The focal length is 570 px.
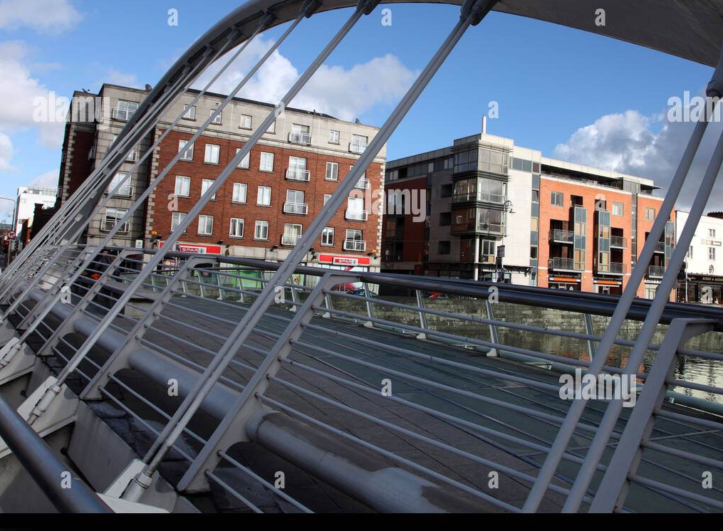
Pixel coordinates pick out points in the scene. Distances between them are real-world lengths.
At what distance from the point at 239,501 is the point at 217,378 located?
72 centimetres

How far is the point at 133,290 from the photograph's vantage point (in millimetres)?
4578

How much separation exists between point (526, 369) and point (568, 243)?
40539mm

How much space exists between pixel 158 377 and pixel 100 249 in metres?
2.83

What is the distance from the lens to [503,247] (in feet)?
130

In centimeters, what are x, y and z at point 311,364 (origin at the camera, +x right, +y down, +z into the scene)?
(-51, 102, 607)

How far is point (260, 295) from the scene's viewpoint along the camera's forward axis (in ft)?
11.6

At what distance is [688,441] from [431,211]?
43.2 meters

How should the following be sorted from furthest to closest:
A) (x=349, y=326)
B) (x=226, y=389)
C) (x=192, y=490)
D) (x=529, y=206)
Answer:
(x=529, y=206)
(x=349, y=326)
(x=226, y=389)
(x=192, y=490)

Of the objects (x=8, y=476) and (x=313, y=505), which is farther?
(x=8, y=476)

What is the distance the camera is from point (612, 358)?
12.7 m

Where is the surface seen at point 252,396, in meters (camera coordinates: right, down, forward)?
(-0.54, 0.64, 2.91)

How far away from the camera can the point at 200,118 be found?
31.5m

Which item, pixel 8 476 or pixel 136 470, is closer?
pixel 136 470

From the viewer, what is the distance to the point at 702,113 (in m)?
2.08

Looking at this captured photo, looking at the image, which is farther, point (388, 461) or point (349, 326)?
point (349, 326)

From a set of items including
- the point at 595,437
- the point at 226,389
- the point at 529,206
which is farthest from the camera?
the point at 529,206

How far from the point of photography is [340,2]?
5.78 meters

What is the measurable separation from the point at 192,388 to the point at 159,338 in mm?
4190

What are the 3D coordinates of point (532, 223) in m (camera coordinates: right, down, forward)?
(13.16, -3.22, 43.55)

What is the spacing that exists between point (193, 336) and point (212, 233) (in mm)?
25541

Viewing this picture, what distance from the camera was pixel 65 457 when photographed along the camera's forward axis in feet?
14.7

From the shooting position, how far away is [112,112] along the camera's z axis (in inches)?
1214
